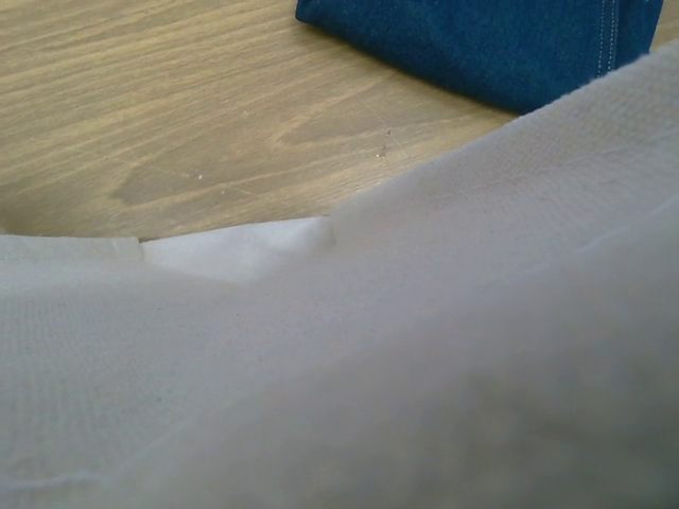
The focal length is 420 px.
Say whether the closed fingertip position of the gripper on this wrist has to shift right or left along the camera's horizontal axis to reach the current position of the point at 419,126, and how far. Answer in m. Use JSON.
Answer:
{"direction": "right", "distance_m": 0.057}

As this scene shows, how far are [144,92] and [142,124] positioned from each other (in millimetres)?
20

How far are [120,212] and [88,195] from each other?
0.021m

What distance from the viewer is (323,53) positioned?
268 millimetres

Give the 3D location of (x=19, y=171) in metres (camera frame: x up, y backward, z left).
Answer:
(0.053, -0.244, 0.192)

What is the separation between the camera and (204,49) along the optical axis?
0.852 feet

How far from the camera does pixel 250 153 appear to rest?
0.261 meters

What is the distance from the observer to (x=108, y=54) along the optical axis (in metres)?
0.253

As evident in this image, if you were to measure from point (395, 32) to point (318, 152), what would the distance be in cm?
8.2

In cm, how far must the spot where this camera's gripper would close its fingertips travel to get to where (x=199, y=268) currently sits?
12.8

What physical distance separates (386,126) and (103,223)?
0.186 metres

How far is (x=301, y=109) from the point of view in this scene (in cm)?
26.6

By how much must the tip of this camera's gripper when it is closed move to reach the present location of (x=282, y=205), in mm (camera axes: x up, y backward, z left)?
(53, -113, 31)

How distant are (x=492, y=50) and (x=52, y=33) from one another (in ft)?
0.879

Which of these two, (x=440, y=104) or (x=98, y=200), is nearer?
(x=98, y=200)

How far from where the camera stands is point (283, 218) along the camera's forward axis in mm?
261

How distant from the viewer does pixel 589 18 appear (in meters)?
0.255

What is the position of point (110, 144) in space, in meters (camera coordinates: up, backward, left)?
(0.070, -0.251, 0.141)

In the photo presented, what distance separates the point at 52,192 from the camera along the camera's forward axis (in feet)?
0.807

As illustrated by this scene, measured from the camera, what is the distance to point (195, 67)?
0.259 meters

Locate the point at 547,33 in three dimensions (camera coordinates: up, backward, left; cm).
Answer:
(14.0, -25.4, -12.7)

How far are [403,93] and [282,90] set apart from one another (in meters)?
0.079

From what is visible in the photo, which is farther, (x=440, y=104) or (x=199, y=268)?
(x=440, y=104)
